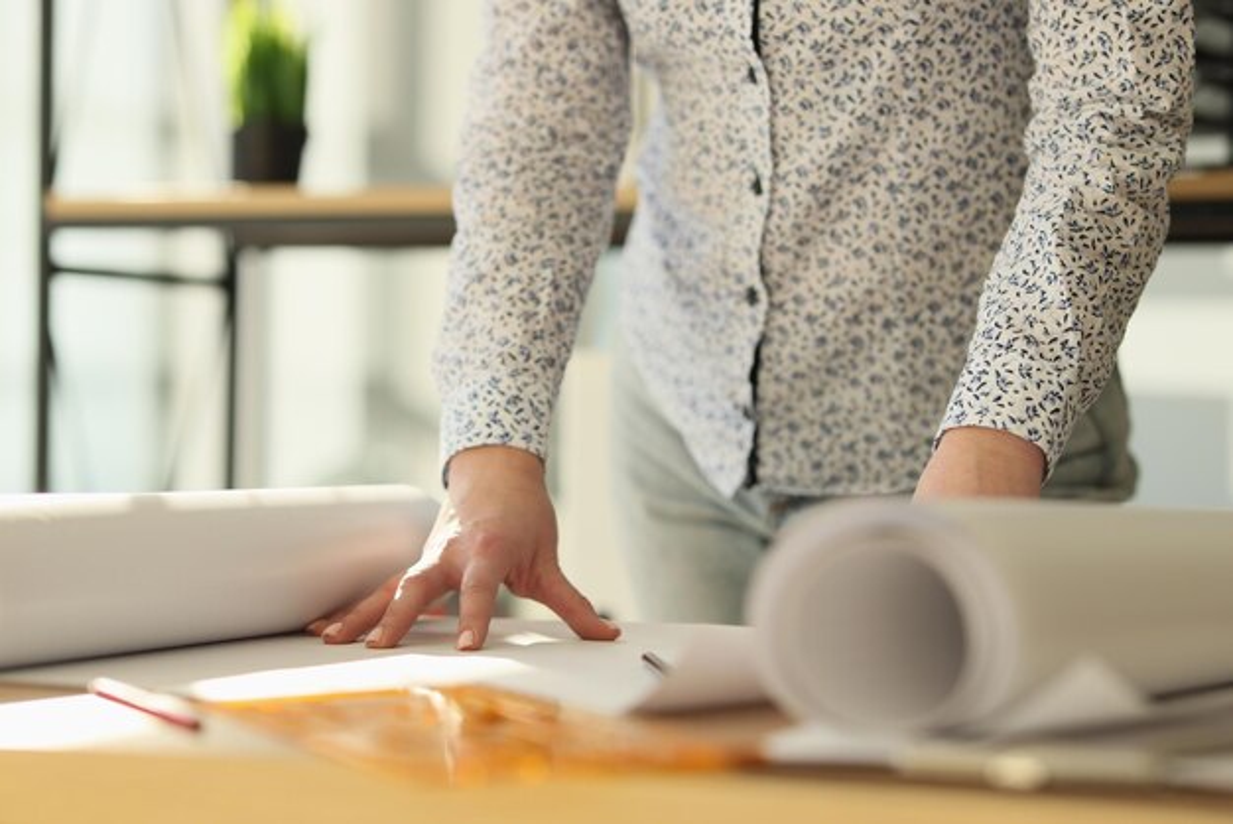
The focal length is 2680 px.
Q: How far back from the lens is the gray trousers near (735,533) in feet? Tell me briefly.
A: Roughly 7.8 ft.
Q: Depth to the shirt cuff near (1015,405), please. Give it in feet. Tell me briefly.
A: Maybe 6.0 ft.
